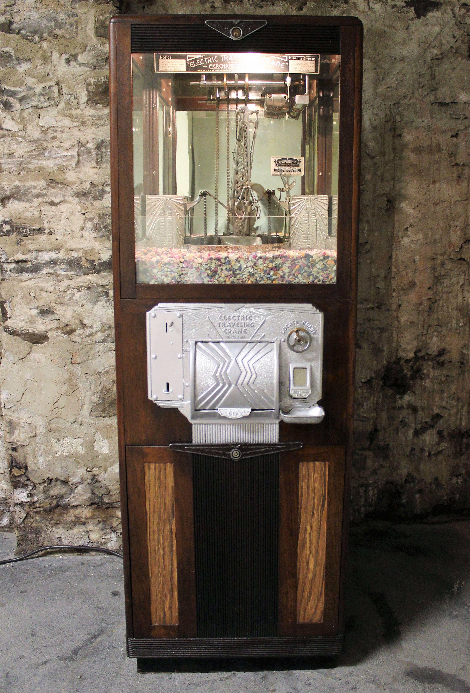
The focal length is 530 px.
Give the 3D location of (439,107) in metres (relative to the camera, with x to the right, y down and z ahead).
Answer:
(0.90, -1.05, 2.35)

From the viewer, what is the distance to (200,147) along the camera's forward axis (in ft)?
5.27

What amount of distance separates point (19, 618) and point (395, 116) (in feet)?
8.46

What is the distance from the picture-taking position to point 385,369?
251 cm

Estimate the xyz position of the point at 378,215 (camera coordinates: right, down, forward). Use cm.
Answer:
(65, -59, 240)

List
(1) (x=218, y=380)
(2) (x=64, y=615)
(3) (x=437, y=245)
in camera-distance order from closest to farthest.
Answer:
1. (1) (x=218, y=380)
2. (2) (x=64, y=615)
3. (3) (x=437, y=245)

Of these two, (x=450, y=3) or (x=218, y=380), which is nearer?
(x=218, y=380)

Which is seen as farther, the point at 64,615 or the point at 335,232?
the point at 64,615

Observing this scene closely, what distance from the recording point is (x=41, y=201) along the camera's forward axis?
7.40 feet

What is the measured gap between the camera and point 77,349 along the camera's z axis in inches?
92.4

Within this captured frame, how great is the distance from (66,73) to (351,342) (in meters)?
1.64

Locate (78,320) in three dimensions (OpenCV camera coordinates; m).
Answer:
(-0.68, -0.11, 2.32)

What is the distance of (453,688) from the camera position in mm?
1695

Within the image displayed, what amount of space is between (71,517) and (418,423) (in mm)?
1695

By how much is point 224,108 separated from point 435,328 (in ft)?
4.79

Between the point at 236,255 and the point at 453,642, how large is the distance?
5.14 ft

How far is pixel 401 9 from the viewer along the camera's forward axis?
229 centimetres

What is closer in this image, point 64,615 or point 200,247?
point 200,247

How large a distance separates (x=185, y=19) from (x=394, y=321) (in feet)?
5.05

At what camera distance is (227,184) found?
1.62 m

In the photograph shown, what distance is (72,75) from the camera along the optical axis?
220 centimetres

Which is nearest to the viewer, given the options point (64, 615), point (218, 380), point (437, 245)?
point (218, 380)

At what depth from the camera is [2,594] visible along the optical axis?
2.17 meters
